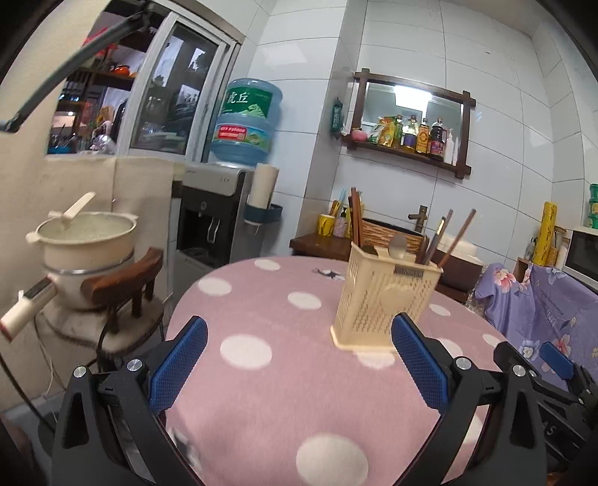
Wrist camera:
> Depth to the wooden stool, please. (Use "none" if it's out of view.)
About 32.7cm.
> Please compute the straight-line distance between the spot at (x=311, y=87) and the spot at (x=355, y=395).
About 114.7cm.
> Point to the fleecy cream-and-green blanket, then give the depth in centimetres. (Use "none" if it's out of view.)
none
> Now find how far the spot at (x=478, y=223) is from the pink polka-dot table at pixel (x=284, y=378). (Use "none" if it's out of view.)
About 134.2cm.
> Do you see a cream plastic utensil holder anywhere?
Yes.
